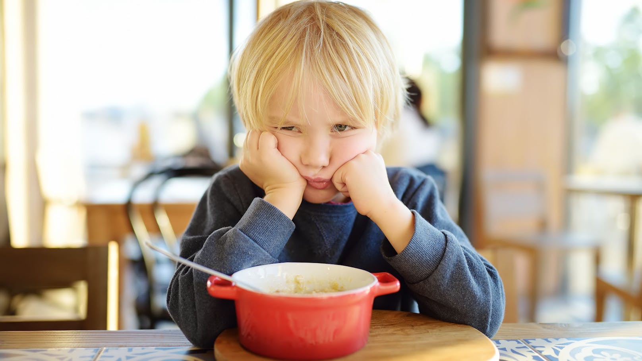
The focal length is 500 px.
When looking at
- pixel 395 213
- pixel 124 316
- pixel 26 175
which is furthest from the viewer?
pixel 26 175

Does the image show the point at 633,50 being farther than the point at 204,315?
Yes

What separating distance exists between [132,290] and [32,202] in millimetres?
866

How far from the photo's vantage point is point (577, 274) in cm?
363

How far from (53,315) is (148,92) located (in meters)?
2.07

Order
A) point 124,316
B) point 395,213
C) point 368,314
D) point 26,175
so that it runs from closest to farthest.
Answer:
1. point 368,314
2. point 395,213
3. point 124,316
4. point 26,175

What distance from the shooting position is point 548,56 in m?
3.46

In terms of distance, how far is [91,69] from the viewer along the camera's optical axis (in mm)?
3955

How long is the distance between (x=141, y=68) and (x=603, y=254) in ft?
12.2

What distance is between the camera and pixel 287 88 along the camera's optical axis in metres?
0.70

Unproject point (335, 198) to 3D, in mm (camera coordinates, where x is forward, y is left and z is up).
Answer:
(887, -25, -32)

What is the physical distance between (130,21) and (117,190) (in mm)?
1894

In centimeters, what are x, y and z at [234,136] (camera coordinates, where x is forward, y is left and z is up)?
(385, 67, 34)

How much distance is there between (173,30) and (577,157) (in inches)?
128

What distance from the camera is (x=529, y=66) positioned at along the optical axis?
3.46 metres

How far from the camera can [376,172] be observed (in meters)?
0.72

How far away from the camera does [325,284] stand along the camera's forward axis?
1.93 ft

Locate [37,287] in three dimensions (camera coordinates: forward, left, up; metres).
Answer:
(0.90, 0.51, -0.19)

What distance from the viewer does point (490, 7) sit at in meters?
3.41

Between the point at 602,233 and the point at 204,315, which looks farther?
the point at 602,233

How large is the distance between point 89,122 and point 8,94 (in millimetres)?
993

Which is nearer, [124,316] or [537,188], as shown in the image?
[124,316]

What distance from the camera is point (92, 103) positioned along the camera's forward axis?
4039mm
